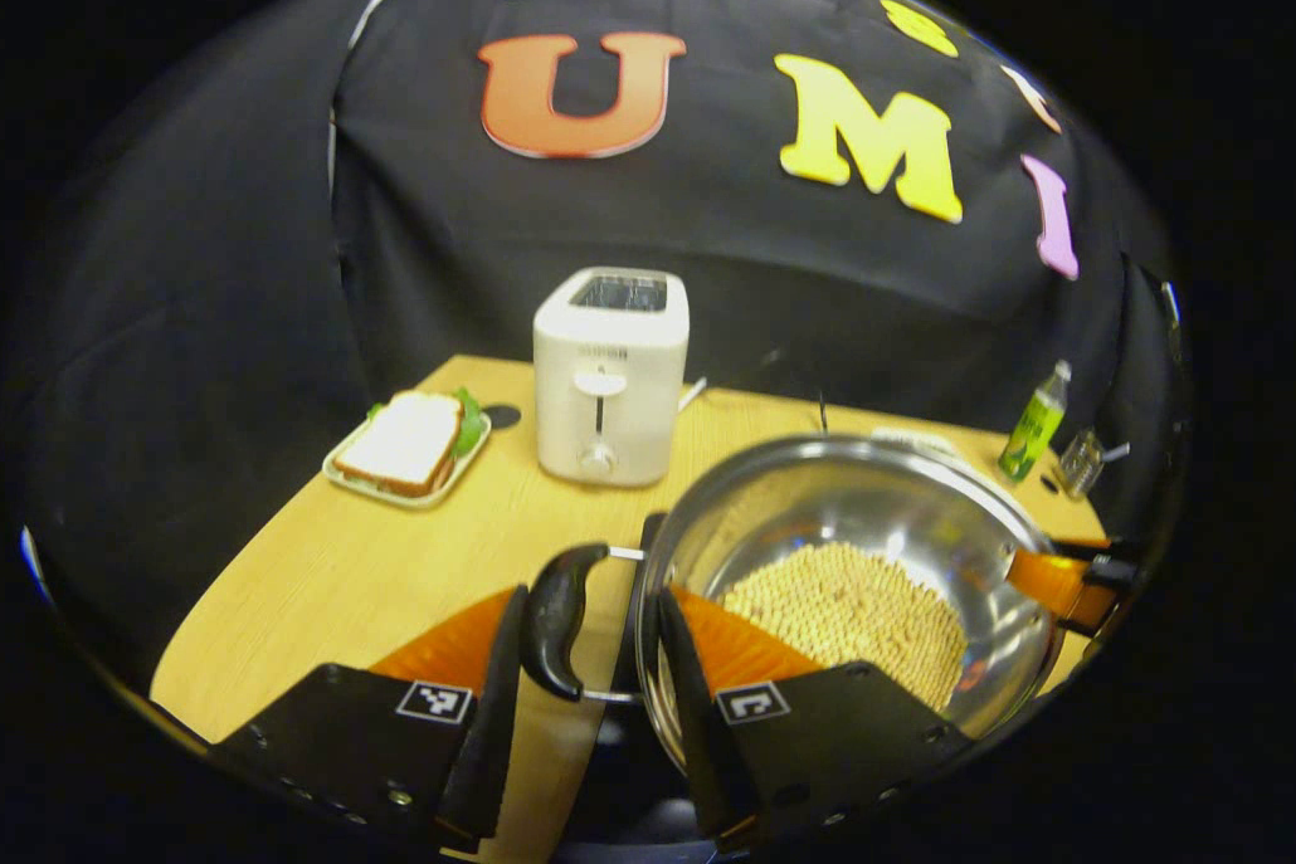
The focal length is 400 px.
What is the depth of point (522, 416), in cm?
43.7
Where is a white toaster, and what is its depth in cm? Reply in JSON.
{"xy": [612, 318], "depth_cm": 26.9}
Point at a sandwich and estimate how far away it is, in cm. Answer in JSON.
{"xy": [399, 453], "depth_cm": 31.5}
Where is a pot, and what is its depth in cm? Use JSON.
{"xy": [886, 497], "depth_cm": 20.4}
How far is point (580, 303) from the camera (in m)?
0.312
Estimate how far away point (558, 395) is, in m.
0.282
